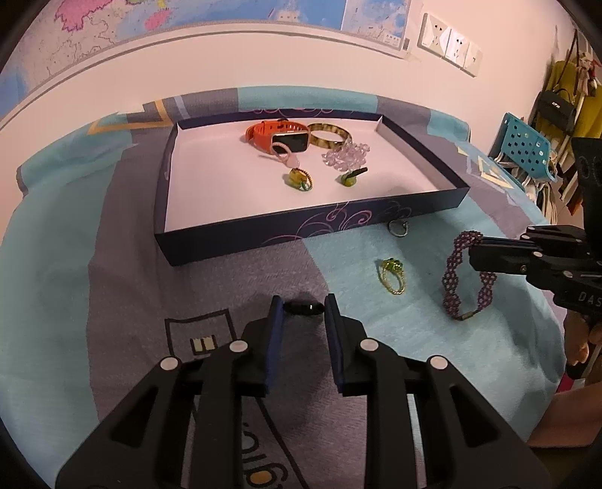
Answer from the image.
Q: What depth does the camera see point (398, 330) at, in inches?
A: 5.1 inches
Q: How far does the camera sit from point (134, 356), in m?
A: 0.095 meters
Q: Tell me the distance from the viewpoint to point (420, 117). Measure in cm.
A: 41.3 centimeters
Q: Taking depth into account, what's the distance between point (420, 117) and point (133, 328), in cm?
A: 58.2 centimeters
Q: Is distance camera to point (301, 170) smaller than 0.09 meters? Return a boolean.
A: false
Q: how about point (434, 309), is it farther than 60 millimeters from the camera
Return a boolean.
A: true
